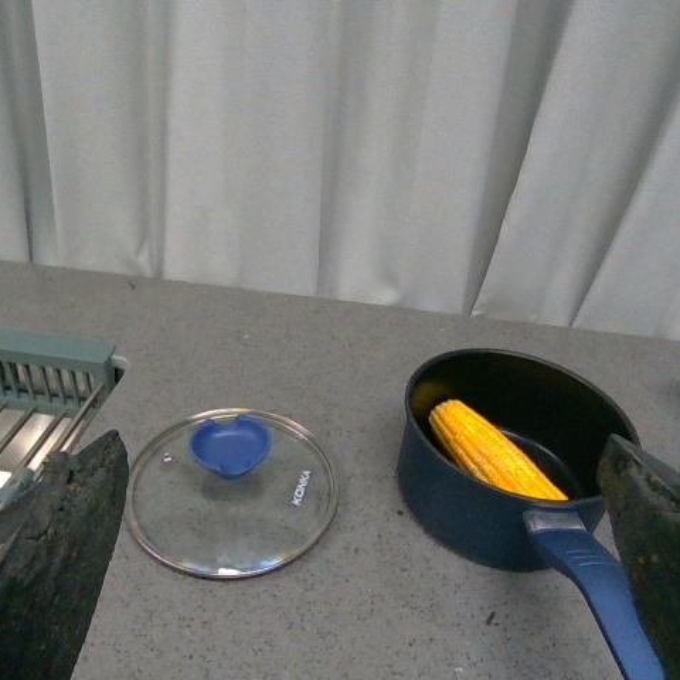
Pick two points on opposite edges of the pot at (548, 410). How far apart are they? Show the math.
Physical size: about 14.9 cm
Edge pixels: (506, 568), (621, 410)
Size in the image = sqrt((621 - 506)^2 + (568 - 410)^2) = 195 px
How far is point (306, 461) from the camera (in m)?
0.484
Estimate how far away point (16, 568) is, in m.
0.067
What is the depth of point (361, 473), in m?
0.478
